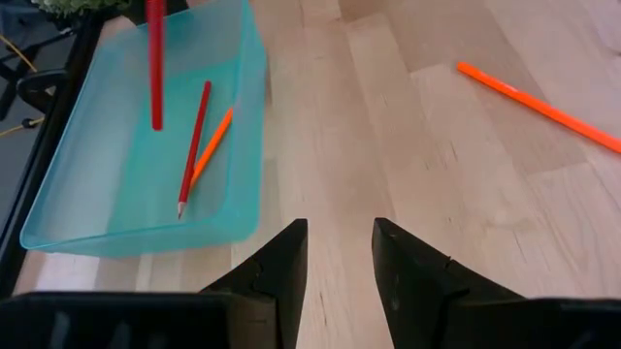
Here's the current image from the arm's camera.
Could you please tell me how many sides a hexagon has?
A hexagon has six sides.

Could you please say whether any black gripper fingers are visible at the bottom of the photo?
Yes, black gripper fingers are visible there.

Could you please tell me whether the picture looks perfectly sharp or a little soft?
The picture looks a little soft.

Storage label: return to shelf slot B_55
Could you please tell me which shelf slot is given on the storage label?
The shelf slot is B_55.

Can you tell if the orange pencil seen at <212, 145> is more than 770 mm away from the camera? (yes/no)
No

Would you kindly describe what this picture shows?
A teal tray holding red and orange pencil-like sticks sits on a light wooden surface, with another orange stick lying to the right.

